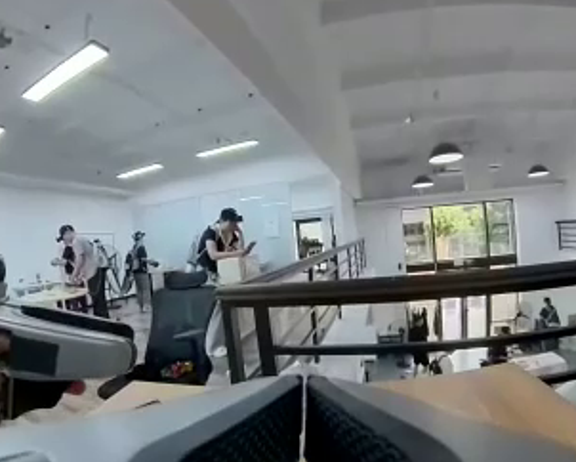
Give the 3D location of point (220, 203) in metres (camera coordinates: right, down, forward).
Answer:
(-1.484, -0.609, 6.222)

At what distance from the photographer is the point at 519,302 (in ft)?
23.841

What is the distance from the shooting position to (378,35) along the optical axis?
3403 mm

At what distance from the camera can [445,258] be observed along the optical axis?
687.0 cm

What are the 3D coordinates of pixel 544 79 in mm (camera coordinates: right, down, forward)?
(4654, -2865, 3794)

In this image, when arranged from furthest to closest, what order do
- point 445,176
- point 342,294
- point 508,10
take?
point 445,176
point 508,10
point 342,294

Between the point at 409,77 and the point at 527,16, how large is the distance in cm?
208.2

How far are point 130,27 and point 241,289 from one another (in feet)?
11.871

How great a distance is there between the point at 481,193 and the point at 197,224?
23.610 feet

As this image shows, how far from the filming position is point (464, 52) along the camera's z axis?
143.36 inches

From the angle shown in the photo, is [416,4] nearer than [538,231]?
Yes

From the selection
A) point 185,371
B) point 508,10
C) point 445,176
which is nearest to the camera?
point 185,371

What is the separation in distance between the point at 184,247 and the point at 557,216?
9.741 m

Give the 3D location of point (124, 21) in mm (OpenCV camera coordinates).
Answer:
(-1915, -2420, 2704)

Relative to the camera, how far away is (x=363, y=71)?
4.341m

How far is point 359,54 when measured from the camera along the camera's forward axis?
386.0cm

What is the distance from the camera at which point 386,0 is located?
9.097 ft

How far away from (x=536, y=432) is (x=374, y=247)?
7222 millimetres

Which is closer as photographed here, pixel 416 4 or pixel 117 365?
pixel 117 365

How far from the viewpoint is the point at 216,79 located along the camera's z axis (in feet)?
14.162

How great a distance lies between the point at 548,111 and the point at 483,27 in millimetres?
3525

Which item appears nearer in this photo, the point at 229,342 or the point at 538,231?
the point at 229,342

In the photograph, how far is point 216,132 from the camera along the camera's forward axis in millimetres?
6250
